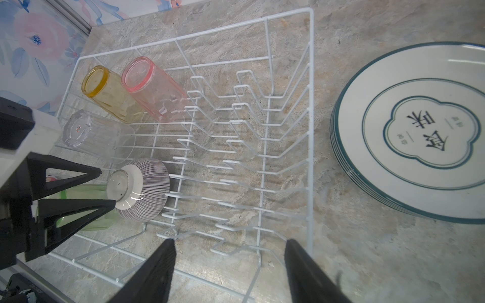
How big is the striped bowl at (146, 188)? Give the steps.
Real span ≈ 9.5 cm
Edges: (123, 166), (160, 212)
Span in pixels = √((160 − 123)² + (212 − 166)²) = 59 px
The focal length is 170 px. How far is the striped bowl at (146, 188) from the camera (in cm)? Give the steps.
Distance = focal length × real span ÷ span in pixels = 170 × 9.5 ÷ 59 = 27.4 cm
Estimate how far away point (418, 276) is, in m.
0.197
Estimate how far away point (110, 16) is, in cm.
59.3
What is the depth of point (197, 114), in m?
0.363
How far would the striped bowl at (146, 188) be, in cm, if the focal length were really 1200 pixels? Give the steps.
Distance = focal length × real span ÷ span in pixels = 1200 × 9.5 ÷ 59 = 193.2 cm
